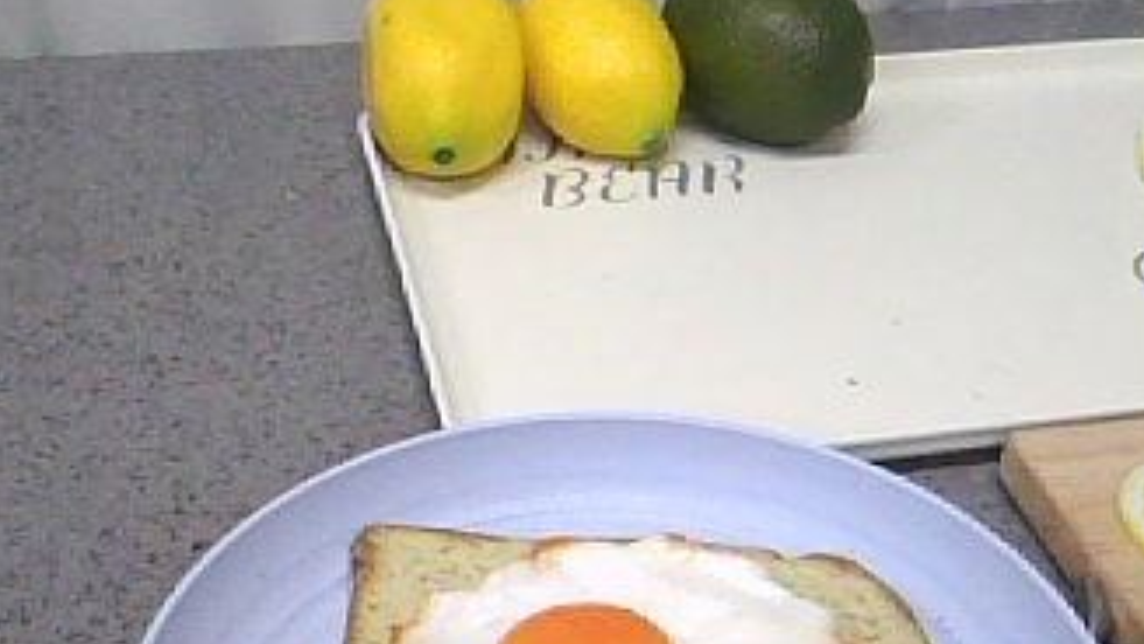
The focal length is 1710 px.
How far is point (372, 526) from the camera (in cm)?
44.4
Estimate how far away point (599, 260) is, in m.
0.60
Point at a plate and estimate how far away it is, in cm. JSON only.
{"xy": [928, 281], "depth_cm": 59.5}
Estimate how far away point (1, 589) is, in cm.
46.1
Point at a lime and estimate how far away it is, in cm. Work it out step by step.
Position in the image: (778, 54)
Endpoints: (686, 68), (865, 23)
Size in the image = sqrt((865 - 686)^2 + (68 - 23)^2) = 185 px
Actual size ≈ 6.9 cm
Distance = focal length * actual size / size in the image = 1710 * 6.9 / 185 = 63.8 cm
